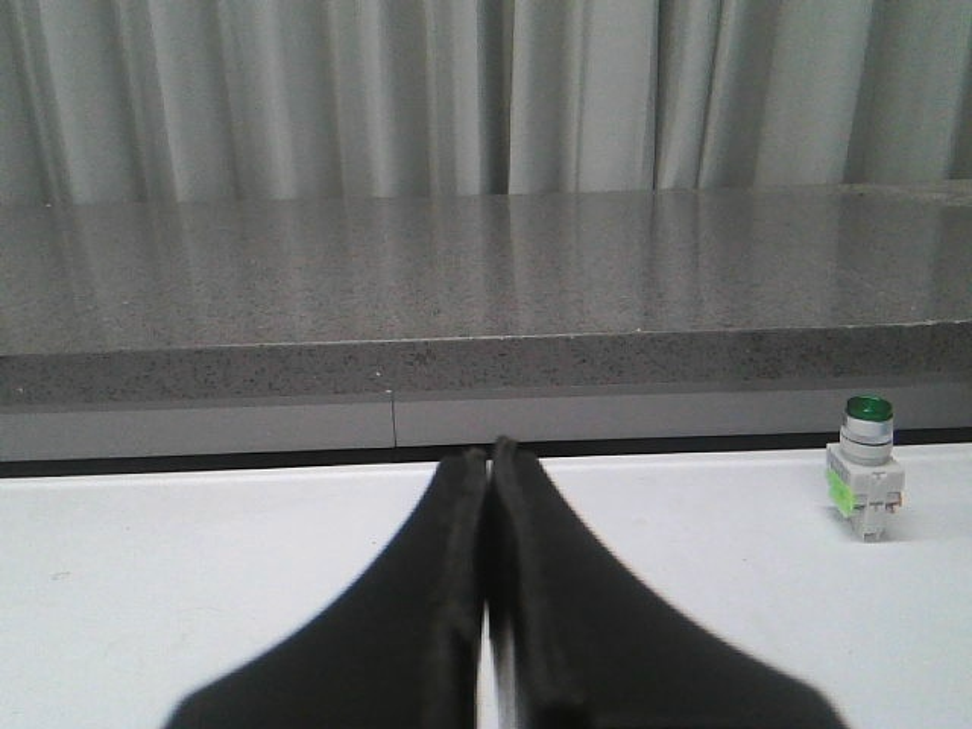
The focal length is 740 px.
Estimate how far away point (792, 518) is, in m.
0.462
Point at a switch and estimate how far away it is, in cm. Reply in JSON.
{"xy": [866, 483], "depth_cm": 42.5}
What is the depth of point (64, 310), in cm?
59.8
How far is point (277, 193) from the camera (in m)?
1.114
